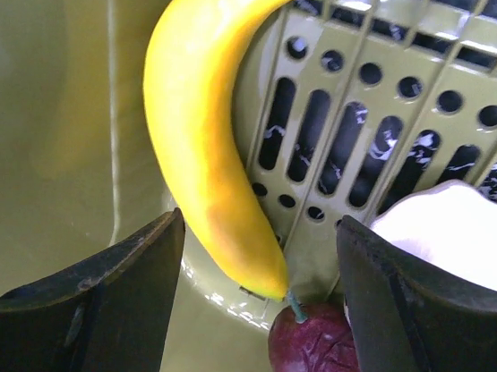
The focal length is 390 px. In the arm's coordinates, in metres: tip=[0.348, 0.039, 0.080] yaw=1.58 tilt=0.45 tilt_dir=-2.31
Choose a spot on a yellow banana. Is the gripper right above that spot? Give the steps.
Yellow banana: at (221, 7)
Going straight down, the gripper lands at: (292, 162)
Error right in the image ≈ -0.019 m
Error up in the image ≈ 0.073 m
Image right, in the arm's axes = (cos(yaw), sin(yaw)) = (cos(1.58), sin(1.58)) = (-0.009, 1.000)
Image up, in the arm's axes = (-sin(yaw), cos(yaw)) = (-1.000, -0.009)
Move = error right * image right + error up * image up = -0.019 * (-0.009, 1.000) + 0.073 * (-1.000, -0.009) = (-0.073, -0.020) m
New position = tip + move = (0.348, 0.039) + (-0.073, -0.020) = (0.275, 0.019) m
Distance to move = sqrt((-0.073)^2 + (-0.020)^2) = 0.076 m
Lined up (within 0.02 m)? 0.076 >= 0.02, so no
